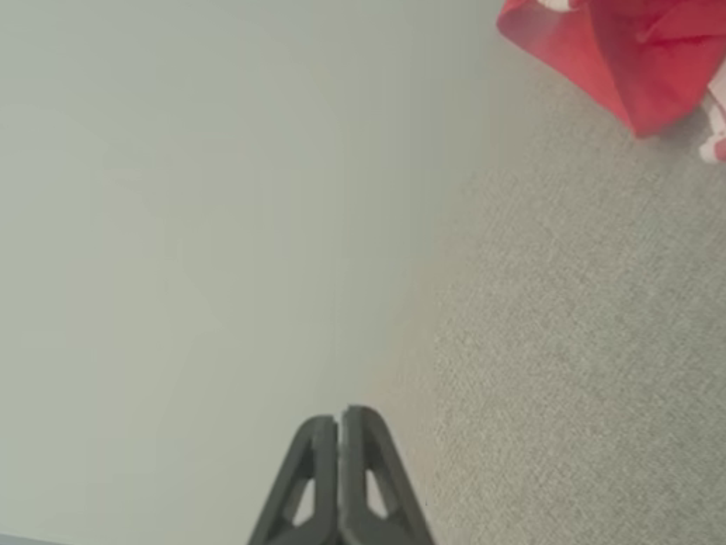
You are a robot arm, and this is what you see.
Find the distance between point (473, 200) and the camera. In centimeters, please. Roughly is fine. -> 42
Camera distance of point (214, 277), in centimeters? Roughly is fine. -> 86
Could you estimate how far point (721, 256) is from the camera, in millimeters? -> 213
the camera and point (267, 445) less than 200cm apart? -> yes
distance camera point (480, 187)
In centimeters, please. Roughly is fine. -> 41
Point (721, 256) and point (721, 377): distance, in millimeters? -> 38
